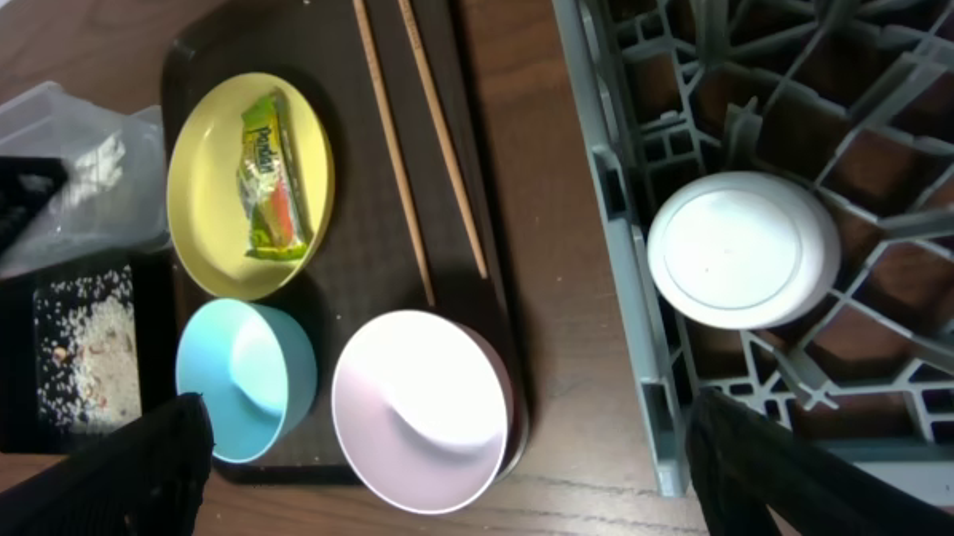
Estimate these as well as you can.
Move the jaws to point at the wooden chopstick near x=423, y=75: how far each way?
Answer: left 13 mm; up 30 mm
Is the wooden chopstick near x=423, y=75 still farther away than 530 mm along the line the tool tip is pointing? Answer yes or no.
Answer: no
